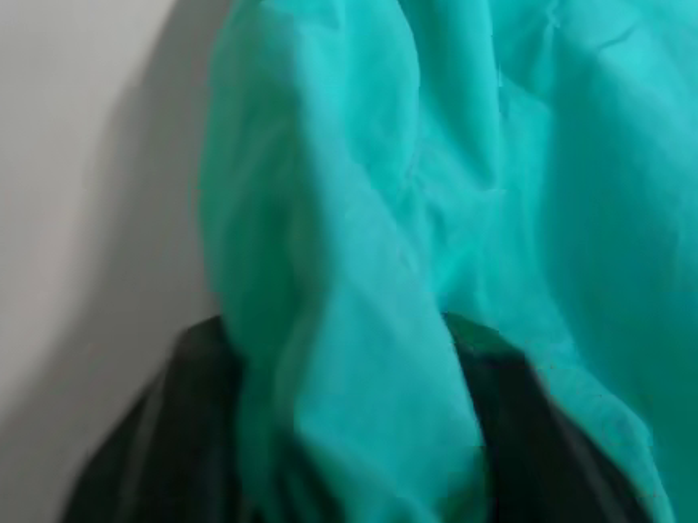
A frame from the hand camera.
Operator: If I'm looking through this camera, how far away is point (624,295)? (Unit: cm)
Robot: It's roughly 10.4 cm from the lens.
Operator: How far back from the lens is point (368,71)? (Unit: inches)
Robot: Roughly 3.9 in.
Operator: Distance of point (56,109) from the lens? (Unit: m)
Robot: Depth: 0.094 m.
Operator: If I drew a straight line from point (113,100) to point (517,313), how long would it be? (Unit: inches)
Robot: I get 2.9 in.
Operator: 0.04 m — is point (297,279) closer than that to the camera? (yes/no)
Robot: No
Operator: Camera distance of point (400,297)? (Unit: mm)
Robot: That's 69 mm.
